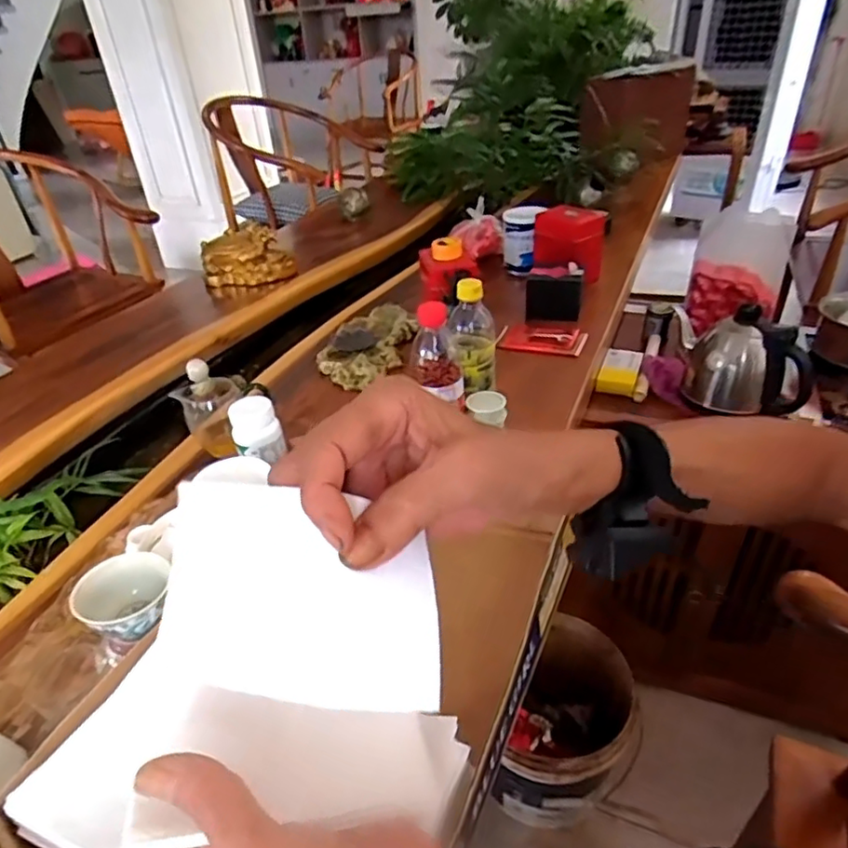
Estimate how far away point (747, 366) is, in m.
0.874
